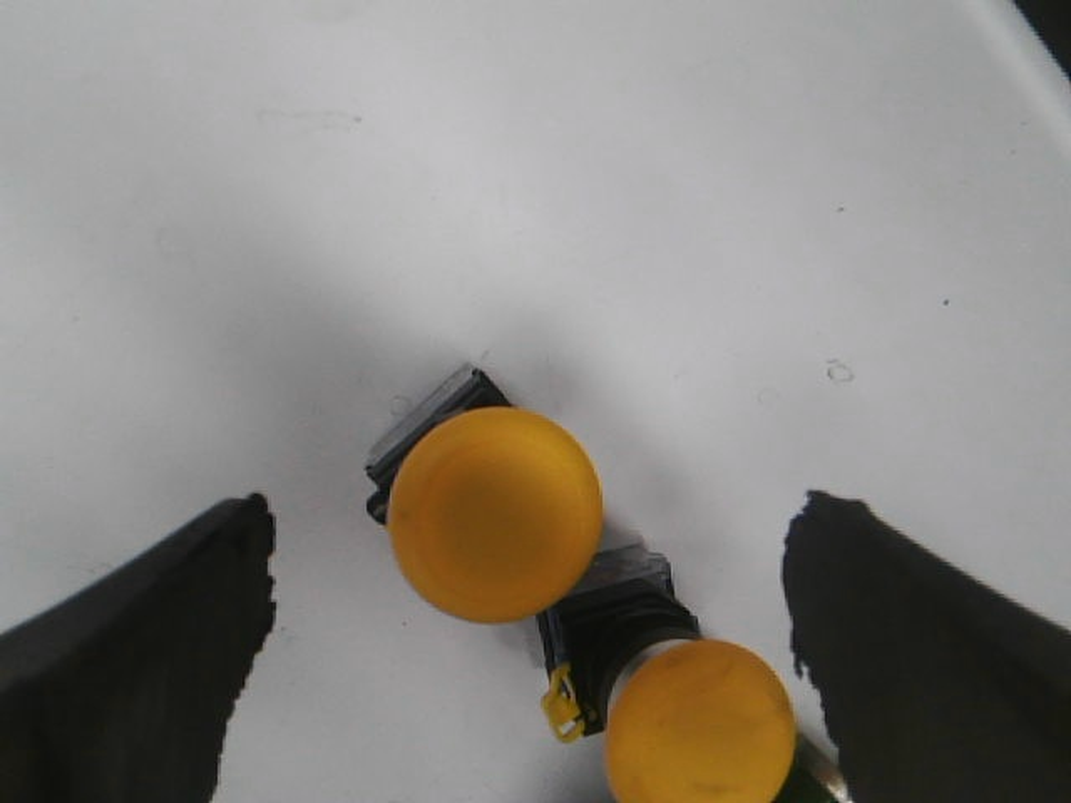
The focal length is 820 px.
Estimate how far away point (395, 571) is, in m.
0.22
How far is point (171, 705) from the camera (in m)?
0.08
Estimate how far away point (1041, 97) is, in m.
0.25
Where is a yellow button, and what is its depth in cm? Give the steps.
Location: (496, 497)
Edge pixels: (389, 515), (601, 515)
Apparent size = 601 - 389 = 212 px
Real size ≈ 3.9 cm
Distance from the camera = focal length · real size / apparent size = 820 · 3.9 / 212 = 15.1 cm
